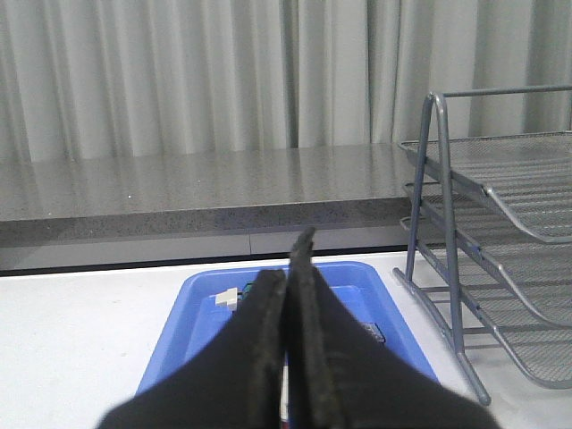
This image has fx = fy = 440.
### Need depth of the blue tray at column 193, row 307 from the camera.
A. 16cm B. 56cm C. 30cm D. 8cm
B

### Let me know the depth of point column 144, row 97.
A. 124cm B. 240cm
A

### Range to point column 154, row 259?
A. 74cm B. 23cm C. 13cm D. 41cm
A

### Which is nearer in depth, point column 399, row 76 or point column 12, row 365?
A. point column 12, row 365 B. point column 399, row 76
A

